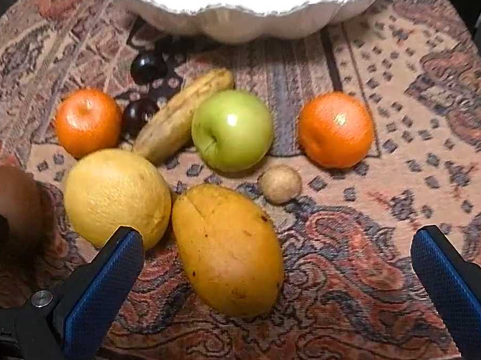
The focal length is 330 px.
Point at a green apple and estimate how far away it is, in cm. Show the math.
Location: (233, 125)
Endpoints: (198, 152), (268, 108)
Span in the image = √((268 - 198)² + (152 - 108)²) = 83 px
Actual span ≈ 4.8 cm
Depth = focal length · actual span / span in the image = 330 · 4.8 / 83 = 19.1 cm
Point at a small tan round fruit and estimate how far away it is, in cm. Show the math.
Location: (279, 183)
Endpoints: (262, 192), (299, 174)
Span in the image = √((299 - 262)² + (192 - 174)²) = 41 px
Actual span ≈ 2.3 cm
Depth = focal length · actual span / span in the image = 330 · 2.3 / 41 = 18.5 cm
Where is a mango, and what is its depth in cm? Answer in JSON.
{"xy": [230, 252], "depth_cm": 13.8}
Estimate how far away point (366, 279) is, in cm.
16.3
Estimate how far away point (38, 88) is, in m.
0.237
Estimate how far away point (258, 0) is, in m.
0.305
